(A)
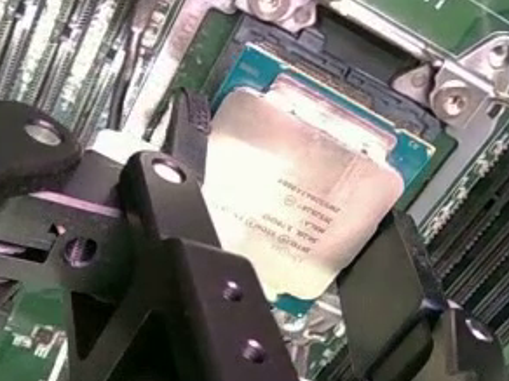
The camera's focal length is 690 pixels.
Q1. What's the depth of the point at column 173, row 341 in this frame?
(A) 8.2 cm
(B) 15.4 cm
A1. (A)

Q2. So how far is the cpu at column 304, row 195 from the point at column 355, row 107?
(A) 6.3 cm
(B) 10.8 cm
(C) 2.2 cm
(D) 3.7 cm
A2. (C)

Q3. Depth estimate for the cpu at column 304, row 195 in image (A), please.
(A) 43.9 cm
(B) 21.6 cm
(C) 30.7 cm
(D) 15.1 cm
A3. (D)

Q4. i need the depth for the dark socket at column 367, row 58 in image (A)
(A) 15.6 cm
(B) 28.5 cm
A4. (A)

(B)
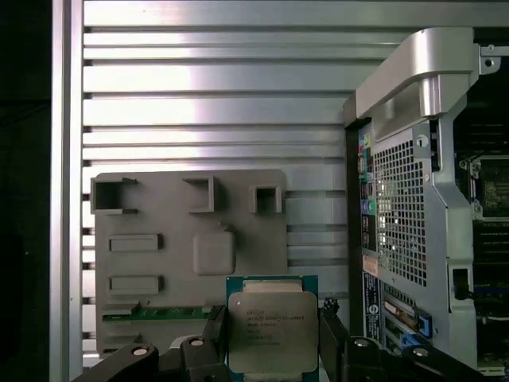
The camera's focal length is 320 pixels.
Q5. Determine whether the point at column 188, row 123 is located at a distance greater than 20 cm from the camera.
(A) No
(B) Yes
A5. (B)

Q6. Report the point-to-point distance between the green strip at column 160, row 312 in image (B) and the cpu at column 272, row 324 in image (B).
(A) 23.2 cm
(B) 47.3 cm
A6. (A)

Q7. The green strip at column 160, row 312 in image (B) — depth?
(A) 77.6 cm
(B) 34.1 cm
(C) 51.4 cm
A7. (B)

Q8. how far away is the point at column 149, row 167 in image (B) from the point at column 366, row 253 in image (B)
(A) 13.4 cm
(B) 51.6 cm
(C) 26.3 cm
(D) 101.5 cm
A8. (C)

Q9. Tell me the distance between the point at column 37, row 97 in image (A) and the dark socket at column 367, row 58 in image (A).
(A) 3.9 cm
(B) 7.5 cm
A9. (B)

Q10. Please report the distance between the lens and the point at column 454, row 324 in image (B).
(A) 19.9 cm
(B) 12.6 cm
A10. (A)

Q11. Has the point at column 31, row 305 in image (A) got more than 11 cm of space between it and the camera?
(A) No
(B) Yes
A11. (B)

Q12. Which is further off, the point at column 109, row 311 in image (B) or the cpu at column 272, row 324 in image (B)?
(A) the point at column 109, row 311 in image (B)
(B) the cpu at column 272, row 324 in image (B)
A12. (A)

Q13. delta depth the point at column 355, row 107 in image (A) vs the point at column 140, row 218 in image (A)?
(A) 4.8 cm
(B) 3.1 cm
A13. (A)

